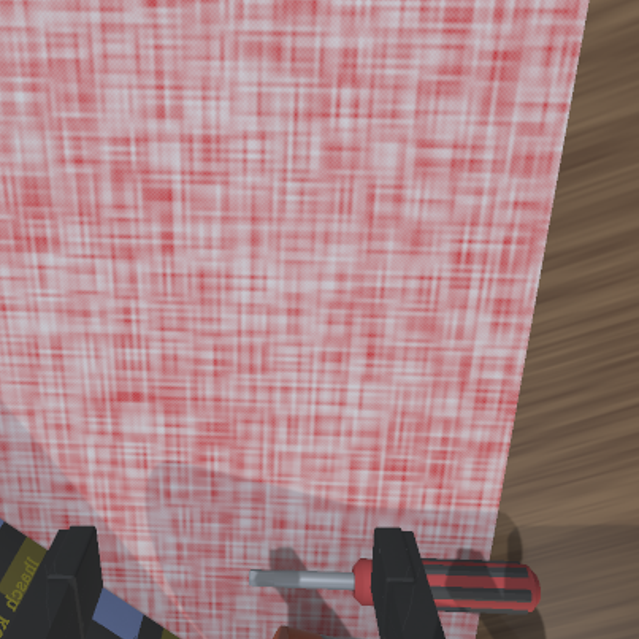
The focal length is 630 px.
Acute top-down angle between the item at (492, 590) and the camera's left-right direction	3 degrees
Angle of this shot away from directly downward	21 degrees
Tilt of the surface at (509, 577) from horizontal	55 degrees
